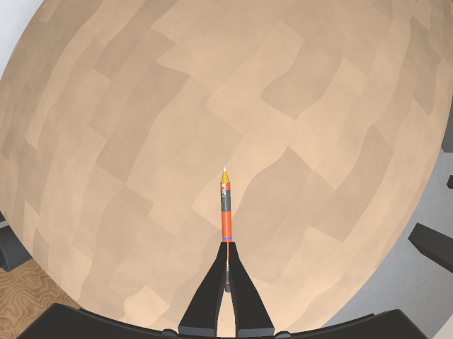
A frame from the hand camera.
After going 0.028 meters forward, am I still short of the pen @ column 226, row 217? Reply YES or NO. YES.
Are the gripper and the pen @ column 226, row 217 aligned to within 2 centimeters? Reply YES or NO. YES.
